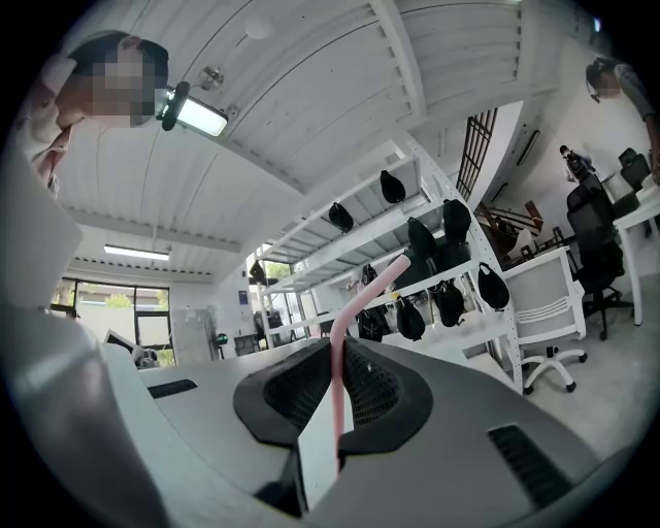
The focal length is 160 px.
[request] What's the z-distance of point (235, 253) from the camera? I need it in m.
[reply] 3.02
[request] Does the photo show a pink straw? Yes or no?
[reply] Yes.
